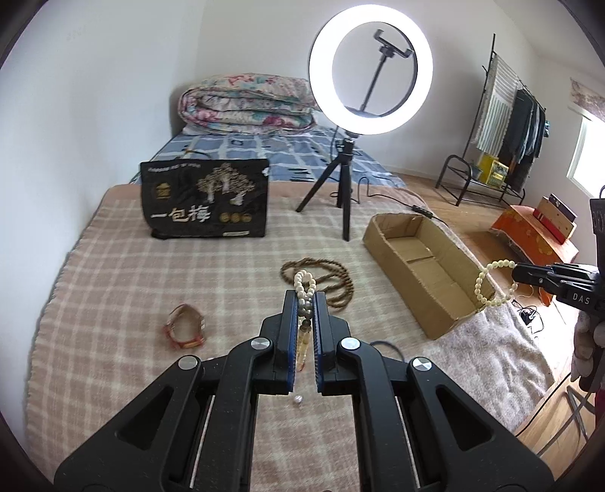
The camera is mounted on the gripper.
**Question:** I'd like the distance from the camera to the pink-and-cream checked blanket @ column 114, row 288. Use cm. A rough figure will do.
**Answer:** approx. 28 cm

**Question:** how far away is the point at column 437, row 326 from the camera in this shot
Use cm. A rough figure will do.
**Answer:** approx. 29 cm

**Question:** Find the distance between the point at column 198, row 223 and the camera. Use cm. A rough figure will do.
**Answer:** approx. 40 cm

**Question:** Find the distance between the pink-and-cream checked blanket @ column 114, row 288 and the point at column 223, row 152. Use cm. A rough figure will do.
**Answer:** approx. 69 cm

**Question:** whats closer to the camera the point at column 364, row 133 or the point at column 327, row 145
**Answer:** the point at column 364, row 133

